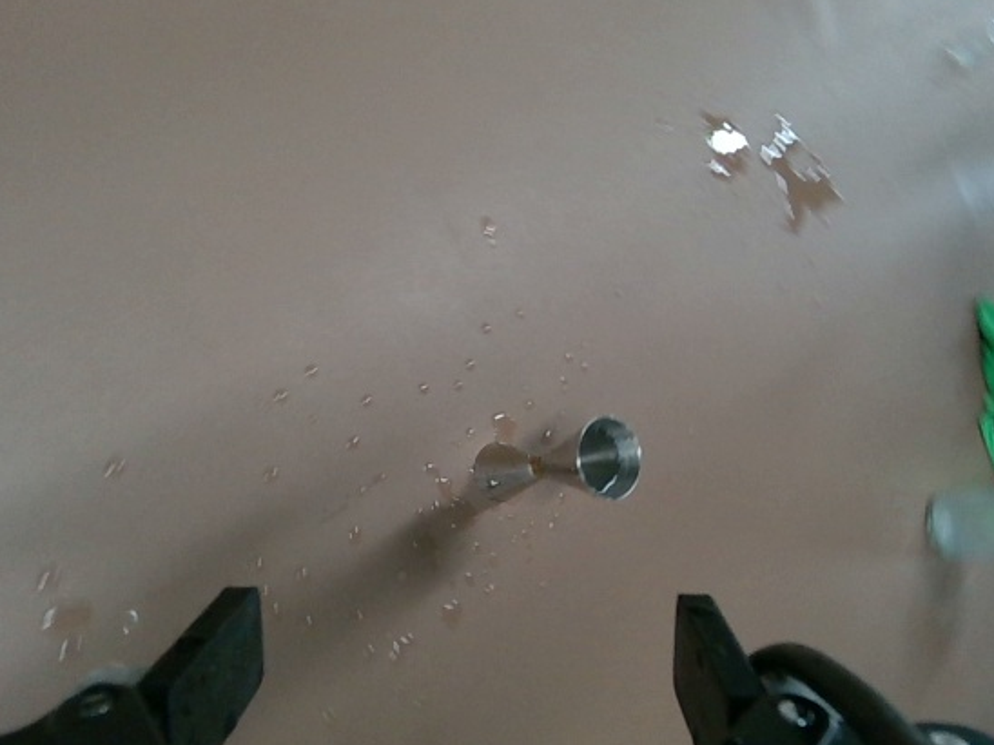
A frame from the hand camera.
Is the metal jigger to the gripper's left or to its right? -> right
